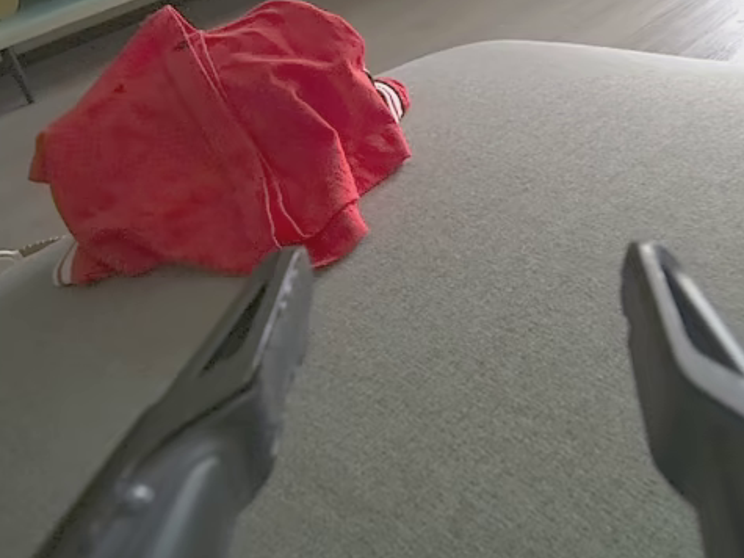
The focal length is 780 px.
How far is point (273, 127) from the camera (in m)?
0.346
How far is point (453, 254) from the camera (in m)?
0.301
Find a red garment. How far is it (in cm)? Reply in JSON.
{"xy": [212, 160], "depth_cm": 34.4}
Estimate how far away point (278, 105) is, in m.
0.347
